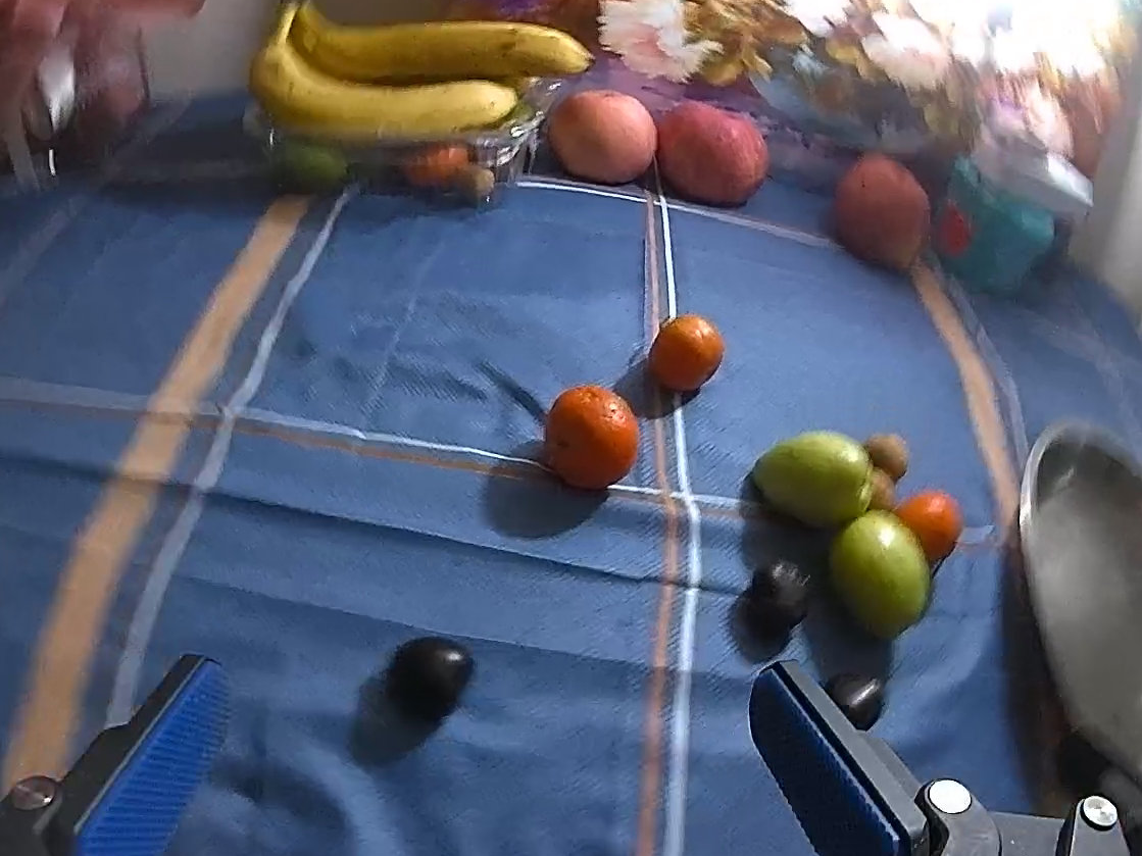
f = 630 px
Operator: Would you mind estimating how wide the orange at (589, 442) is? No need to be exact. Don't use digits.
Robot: four centimetres
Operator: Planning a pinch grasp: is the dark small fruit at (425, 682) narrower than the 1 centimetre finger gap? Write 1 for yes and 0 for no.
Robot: 0
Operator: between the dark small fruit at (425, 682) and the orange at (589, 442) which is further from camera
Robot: the orange
